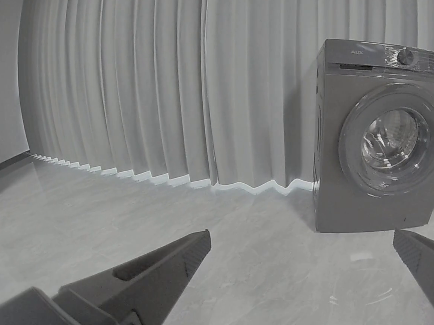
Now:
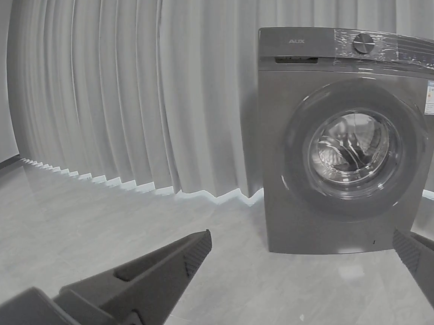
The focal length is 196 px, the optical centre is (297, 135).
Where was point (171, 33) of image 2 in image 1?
[216, 33]
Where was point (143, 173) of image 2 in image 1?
[177, 167]
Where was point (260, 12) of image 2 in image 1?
[301, 17]
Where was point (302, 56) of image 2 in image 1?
[360, 64]
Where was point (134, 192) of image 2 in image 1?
[166, 185]
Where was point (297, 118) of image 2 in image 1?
[356, 113]
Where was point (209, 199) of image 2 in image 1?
[246, 190]
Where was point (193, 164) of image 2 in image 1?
[232, 157]
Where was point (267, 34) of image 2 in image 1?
[332, 44]
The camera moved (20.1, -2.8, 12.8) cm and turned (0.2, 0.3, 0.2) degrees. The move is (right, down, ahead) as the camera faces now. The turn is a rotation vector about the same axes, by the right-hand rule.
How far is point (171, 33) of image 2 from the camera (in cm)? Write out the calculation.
Same point in image 1: (216, 33)
Lens distortion: too large to triangulate
Estimated depth ≈ 86.5 cm
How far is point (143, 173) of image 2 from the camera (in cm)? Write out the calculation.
Same point in image 1: (177, 167)
Lens distortion: too large to triangulate
Estimated depth ≈ 111.5 cm
